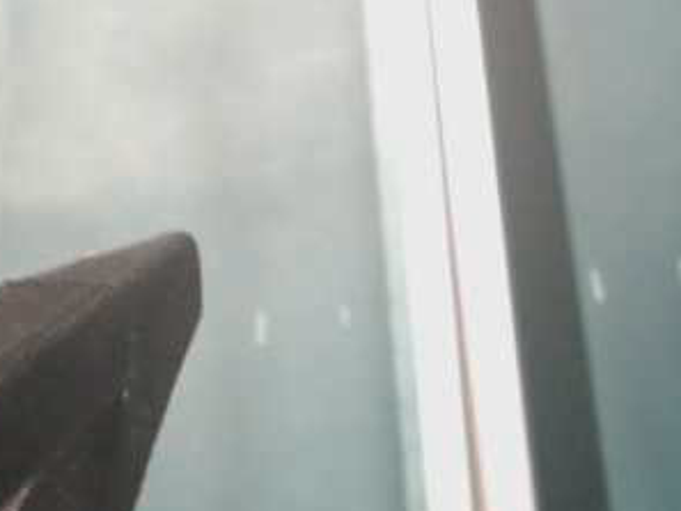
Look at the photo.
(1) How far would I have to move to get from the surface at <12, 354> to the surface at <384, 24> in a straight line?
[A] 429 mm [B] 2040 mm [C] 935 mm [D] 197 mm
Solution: A
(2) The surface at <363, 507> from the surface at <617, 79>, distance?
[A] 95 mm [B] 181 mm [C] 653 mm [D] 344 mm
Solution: B
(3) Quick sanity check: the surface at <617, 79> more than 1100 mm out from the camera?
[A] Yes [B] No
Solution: B
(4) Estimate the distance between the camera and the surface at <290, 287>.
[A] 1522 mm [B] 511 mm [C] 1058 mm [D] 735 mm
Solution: B
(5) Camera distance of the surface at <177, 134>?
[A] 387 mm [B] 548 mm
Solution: B
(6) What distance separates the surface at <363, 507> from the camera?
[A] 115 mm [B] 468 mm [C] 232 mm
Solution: B
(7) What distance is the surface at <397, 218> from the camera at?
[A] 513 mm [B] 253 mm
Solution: A
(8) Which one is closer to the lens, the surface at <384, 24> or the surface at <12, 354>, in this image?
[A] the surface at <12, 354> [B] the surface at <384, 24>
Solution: A
